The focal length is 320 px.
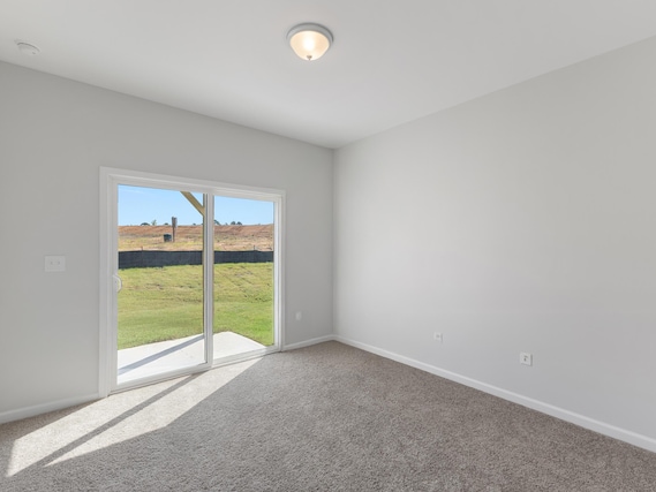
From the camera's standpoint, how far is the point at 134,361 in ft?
10.4

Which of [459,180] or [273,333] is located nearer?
[459,180]

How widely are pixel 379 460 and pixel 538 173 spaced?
8.29ft

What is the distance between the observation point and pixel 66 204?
2.70 meters

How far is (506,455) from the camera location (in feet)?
6.87

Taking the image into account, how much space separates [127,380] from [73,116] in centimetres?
243

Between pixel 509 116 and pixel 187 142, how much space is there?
123 inches

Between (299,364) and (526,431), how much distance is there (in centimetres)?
224

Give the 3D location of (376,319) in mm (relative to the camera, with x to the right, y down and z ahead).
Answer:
(620, 948, 4090)

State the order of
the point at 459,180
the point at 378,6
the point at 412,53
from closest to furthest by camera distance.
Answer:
the point at 378,6 < the point at 412,53 < the point at 459,180

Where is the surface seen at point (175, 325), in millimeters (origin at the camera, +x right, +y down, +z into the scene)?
(-1619, 848, 3391)

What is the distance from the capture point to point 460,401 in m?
2.83

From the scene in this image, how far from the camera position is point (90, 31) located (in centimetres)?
212

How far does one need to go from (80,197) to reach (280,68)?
2.04 meters

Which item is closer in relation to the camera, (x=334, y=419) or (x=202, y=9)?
(x=202, y=9)

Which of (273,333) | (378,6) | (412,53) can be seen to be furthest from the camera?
(273,333)

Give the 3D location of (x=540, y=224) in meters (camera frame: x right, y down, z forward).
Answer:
(1.77, -0.18, 2.67)

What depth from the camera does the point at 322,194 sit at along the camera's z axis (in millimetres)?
4559

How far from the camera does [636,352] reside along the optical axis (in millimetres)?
2216

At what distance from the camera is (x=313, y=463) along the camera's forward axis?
201 cm

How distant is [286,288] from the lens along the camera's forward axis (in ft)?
13.7

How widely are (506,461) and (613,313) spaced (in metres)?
1.31

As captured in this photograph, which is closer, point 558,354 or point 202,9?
point 202,9
